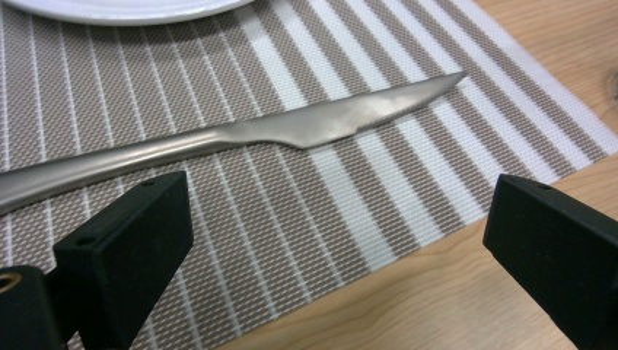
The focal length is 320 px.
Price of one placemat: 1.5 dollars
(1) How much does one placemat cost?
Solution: 1.5 dollars
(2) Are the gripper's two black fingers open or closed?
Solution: The gripper's fingers are open, with a wide gap between them.
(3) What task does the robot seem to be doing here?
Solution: It seems to be setting or clearing a place at a table.
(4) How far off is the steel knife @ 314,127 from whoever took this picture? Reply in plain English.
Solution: It's about 14.3 centimetres away.
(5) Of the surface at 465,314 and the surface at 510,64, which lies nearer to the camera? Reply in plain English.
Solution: The surface at 465,314 is in front.
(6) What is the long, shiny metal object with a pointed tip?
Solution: It is a table knife.
